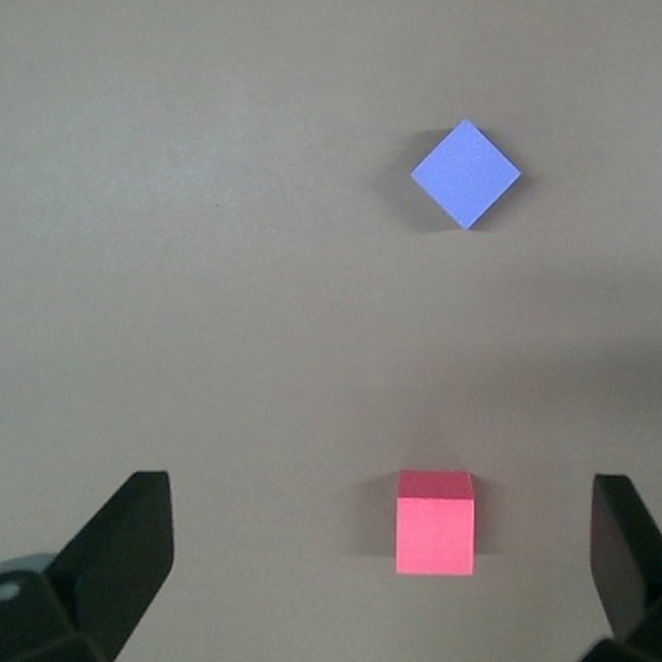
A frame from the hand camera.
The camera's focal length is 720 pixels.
[request] Would nudging the camera rightward bring the pinkish-red cube at pixel <434, 500> closer to the middle of the view? Answer in JSON.
[reply] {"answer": "yes"}
[request] From which side should air be blown at the pinkish-red cube at pixel <434, 500> to move it toward the photo's middle, left or right? Answer in JSON.
[reply] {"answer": "right"}
